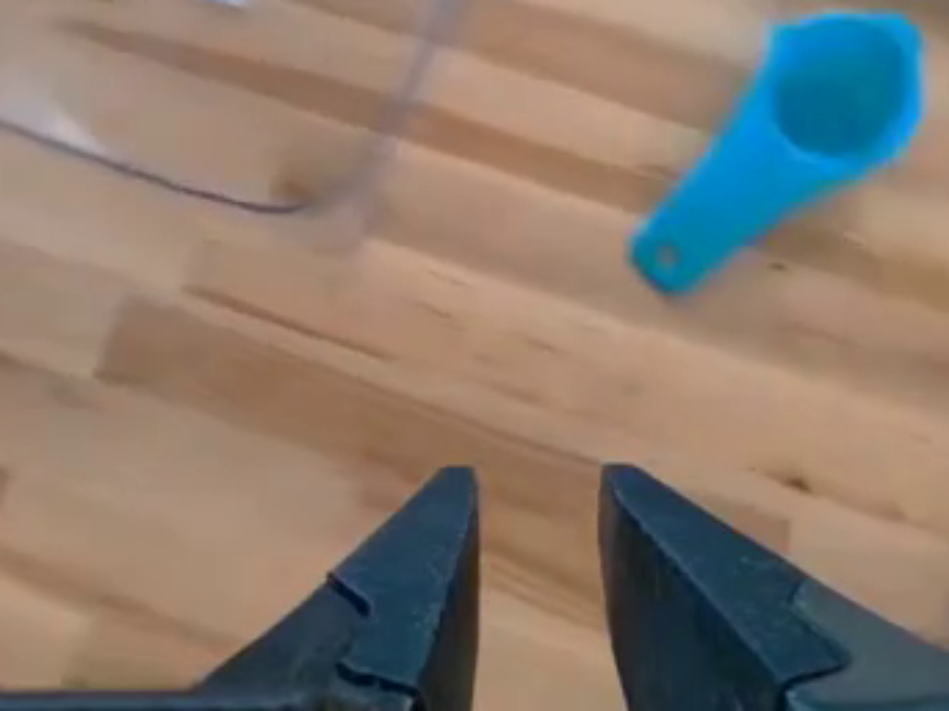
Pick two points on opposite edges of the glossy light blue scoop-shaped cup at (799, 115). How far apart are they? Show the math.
Actual size ≈ 11.8 cm
Edge pixels: (662, 205), (920, 38)
Apparent size = √((920 - 662)² + (205 - 38)²) = 307 px
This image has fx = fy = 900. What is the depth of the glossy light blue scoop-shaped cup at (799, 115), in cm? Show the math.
Depth = focal length × actual size / apparent size = 900 × 11.8 / 307 = 34.6 cm
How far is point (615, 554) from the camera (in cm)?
9.6
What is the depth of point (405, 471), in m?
0.36
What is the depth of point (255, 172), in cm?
37.6
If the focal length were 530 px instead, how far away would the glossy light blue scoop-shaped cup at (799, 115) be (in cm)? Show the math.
Depth = focal length × actual size / apparent size = 530 × 11.8 / 307 = 20.4 cm
